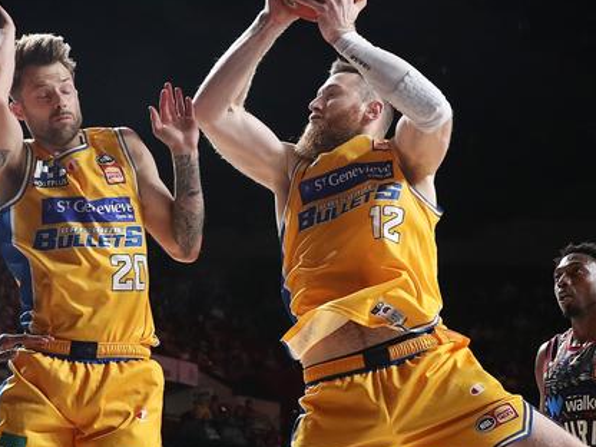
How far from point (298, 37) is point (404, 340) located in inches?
594

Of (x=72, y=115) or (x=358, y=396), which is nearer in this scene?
(x=358, y=396)

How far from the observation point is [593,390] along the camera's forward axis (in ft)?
17.4

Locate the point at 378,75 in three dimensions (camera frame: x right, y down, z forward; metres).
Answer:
(0.27, -0.50, 4.21)

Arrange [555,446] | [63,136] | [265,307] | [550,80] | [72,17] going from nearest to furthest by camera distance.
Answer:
[555,446] → [63,136] → [72,17] → [550,80] → [265,307]

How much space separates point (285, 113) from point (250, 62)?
15772mm

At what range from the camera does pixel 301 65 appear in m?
19.6

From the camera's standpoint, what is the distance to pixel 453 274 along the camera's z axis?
1164 inches

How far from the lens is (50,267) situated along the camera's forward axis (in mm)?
4681

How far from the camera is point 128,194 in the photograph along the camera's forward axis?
16.1 ft

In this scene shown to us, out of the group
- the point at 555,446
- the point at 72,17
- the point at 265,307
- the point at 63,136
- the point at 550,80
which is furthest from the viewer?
the point at 265,307

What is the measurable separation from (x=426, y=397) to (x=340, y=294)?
0.50 m

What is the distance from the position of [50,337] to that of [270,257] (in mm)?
23027

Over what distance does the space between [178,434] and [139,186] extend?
15.6 meters

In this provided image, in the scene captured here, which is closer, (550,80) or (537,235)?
(550,80)

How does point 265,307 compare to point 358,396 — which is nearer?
point 358,396

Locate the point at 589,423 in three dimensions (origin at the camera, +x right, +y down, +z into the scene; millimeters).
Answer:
(1247, 854, 5278)

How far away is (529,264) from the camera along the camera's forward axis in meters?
29.3

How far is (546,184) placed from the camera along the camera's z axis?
26.5m

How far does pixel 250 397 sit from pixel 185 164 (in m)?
19.3

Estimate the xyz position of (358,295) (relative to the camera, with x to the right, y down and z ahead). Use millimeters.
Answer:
(206, 245, 4192)

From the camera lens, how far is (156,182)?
5.02m

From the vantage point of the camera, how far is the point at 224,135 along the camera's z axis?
483 cm
